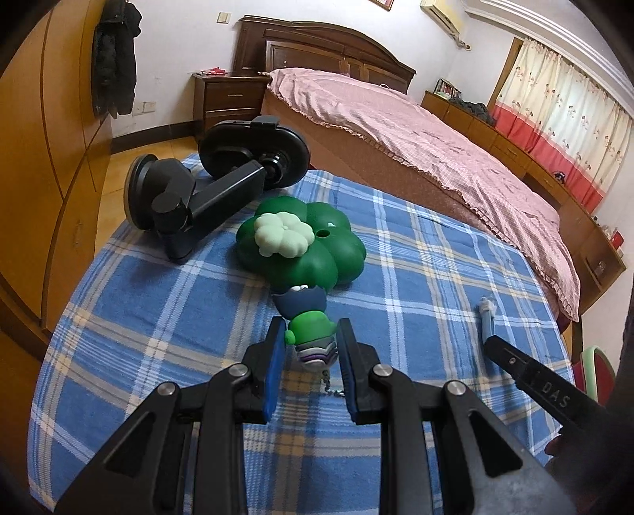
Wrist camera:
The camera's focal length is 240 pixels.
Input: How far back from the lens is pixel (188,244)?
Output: 15.0 centimeters
